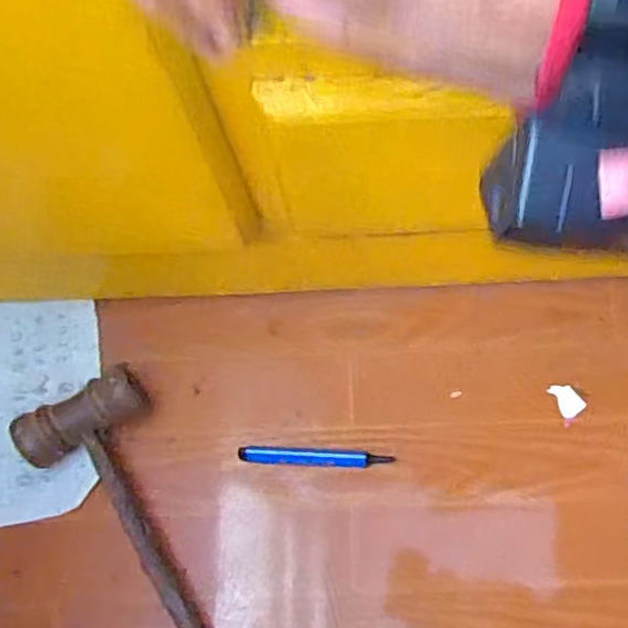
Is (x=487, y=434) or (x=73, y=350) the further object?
(x=73, y=350)

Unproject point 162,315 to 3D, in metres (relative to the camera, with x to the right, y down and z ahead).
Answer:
(-0.116, 0.004, 0.553)

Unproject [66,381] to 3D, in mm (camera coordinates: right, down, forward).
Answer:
(-190, 56, 551)

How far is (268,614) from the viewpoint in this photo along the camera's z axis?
0.453m

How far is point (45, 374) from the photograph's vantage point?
0.556m

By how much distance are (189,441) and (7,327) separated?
18.0 cm

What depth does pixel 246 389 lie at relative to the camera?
0.529 m

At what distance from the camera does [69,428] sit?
1.657 feet

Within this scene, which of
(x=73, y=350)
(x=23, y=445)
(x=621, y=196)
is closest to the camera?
(x=621, y=196)

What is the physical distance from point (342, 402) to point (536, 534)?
0.176 m

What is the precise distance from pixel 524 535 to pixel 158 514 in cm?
26.7

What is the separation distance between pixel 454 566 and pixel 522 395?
0.458ft

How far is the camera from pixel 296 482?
48.8cm

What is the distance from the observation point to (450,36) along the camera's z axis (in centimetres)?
18.0

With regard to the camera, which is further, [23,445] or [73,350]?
[73,350]

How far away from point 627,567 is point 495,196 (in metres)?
0.375

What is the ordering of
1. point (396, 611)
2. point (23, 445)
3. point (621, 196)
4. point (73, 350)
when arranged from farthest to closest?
point (73, 350) > point (23, 445) > point (396, 611) > point (621, 196)

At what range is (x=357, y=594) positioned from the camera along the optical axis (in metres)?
0.455

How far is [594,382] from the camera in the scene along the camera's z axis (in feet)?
1.607

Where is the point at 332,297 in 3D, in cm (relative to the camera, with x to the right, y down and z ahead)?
(1.7, -1.2, 54.5)

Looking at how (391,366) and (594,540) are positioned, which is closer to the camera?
(594,540)

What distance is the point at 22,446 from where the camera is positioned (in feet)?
1.624

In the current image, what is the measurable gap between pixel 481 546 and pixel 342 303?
8.55 inches
